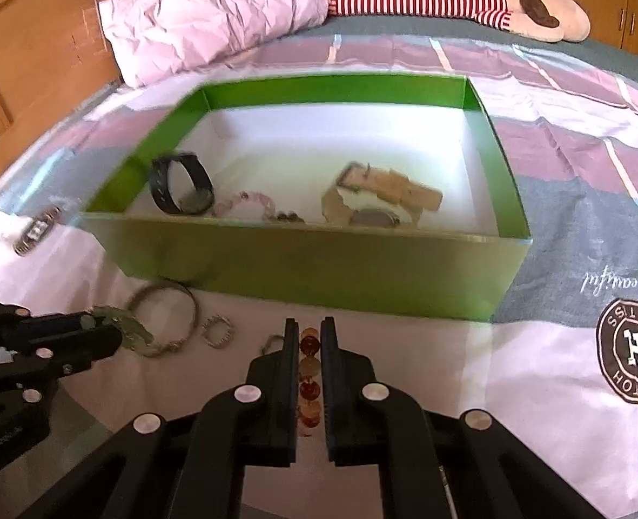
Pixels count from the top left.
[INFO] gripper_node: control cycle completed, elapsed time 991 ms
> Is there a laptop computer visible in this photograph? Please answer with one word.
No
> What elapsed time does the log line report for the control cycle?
The reported elapsed time is 991 ms.
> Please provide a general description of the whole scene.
An open green box with a white interior rests on a bed and holds a black wristband, a tan-strapped item and beaded jewellery. Several bracelets and other small items lie on the bedspread around it, and a black gripper holds a beaded strand in the foreground. A pink pillow and part of a plush toy are visible in the background.
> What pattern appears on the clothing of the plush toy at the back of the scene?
Red and white stripes
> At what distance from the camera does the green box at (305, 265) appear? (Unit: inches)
6.8 in.
